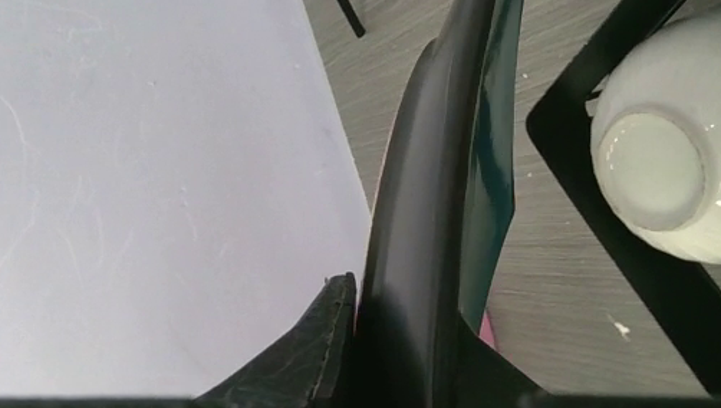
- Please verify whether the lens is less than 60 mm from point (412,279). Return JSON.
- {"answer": false}
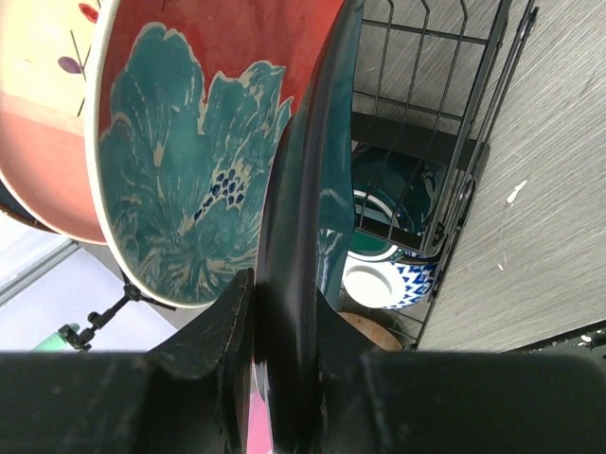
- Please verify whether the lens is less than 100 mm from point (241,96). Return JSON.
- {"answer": false}
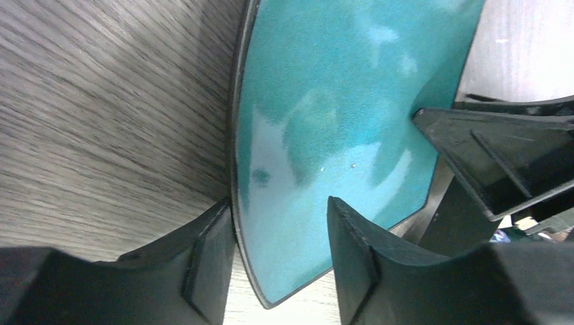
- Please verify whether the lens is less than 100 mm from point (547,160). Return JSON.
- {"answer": false}
